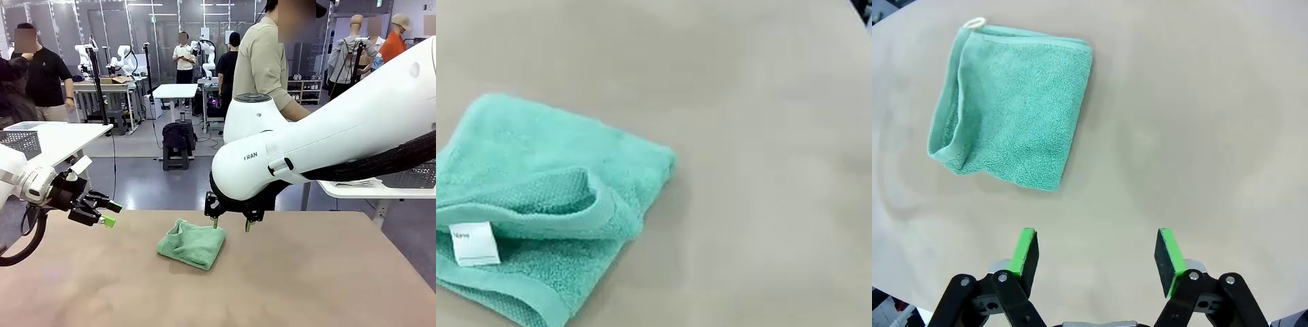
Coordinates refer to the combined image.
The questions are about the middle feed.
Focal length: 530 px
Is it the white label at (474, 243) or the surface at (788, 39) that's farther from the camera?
The surface at (788, 39).
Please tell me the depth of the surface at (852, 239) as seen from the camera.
Approximately 40.8 cm.
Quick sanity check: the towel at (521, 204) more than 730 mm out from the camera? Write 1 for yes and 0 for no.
0
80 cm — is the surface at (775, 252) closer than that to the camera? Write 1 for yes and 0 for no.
1
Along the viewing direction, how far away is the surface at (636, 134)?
Approximately 45.6 cm.
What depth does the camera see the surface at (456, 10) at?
Approximately 58.2 cm.
